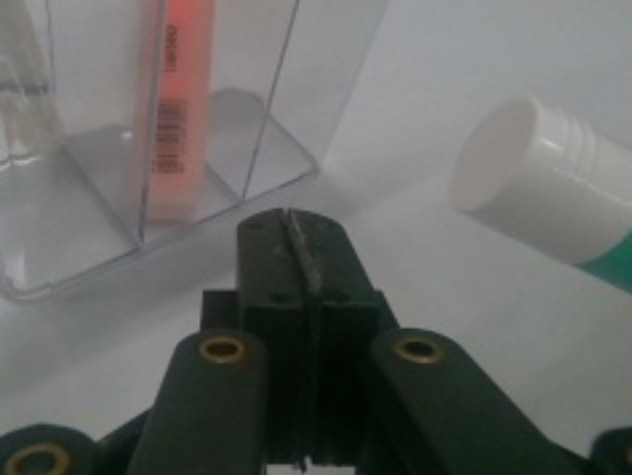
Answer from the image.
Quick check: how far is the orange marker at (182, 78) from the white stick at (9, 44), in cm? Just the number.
4.5
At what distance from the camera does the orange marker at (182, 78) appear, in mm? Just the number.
137
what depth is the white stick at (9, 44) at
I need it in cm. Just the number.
9.8
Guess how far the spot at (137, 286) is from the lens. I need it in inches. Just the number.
6.7
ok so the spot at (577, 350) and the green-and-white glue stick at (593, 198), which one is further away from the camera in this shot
spot at (577, 350)
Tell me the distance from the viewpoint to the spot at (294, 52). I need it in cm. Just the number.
16.1
